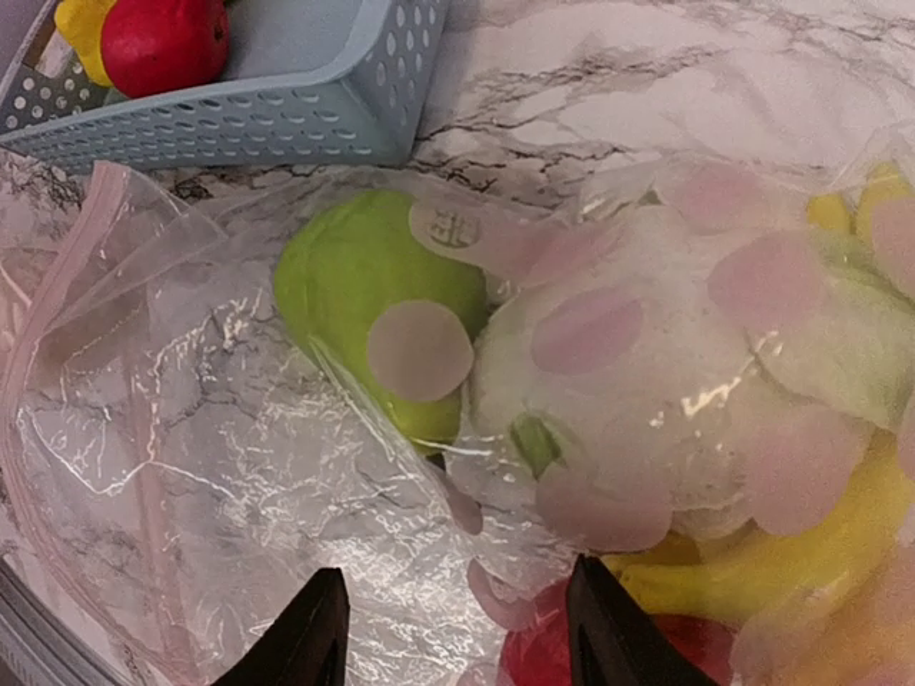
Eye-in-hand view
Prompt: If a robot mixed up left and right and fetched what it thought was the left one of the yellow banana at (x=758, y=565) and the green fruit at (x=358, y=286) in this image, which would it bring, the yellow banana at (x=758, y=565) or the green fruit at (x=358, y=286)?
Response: the yellow banana

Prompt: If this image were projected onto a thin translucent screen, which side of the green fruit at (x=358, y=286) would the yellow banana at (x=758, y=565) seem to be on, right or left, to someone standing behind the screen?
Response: left

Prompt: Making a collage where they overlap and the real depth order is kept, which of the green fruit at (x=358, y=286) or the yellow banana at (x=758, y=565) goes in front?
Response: the yellow banana

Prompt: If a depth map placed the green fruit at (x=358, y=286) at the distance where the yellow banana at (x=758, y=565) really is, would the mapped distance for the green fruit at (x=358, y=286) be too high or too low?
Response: too low

